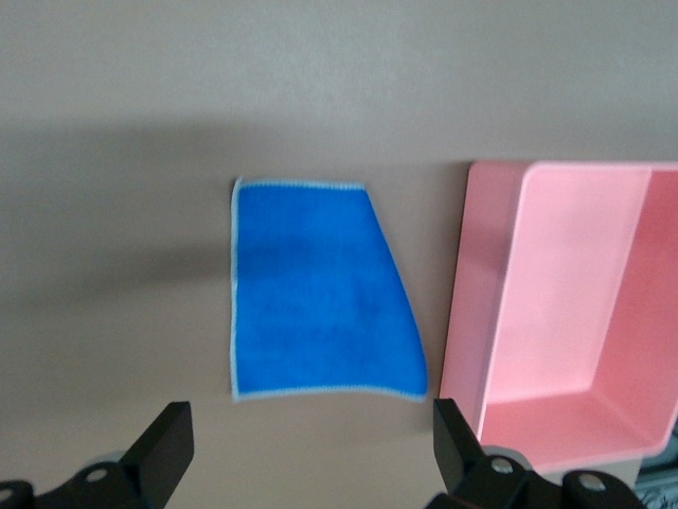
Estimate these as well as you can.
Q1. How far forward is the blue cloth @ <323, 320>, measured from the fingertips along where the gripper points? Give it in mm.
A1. 262 millimetres

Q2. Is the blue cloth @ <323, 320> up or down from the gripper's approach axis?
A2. down

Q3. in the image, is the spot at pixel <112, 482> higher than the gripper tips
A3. no

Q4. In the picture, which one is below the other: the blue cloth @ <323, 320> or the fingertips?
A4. the fingertips

